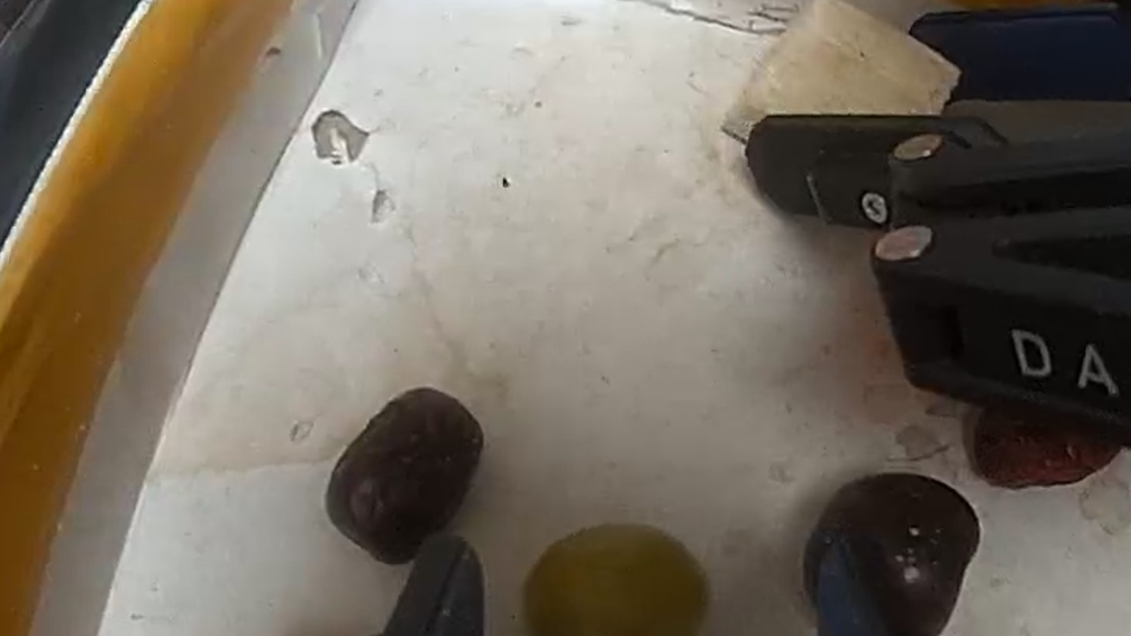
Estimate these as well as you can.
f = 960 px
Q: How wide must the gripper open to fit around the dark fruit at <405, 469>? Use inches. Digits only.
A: 0.7
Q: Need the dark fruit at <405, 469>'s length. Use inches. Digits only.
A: 1.0
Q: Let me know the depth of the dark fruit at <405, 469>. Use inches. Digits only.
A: 5.2
